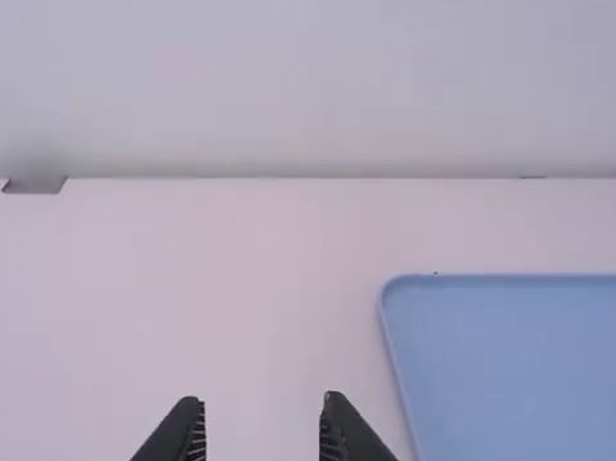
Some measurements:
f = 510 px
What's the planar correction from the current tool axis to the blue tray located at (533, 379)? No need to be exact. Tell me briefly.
You'd move 196 millimetres to the right and 177 millimetres down.
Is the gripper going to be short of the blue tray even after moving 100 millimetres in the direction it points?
yes
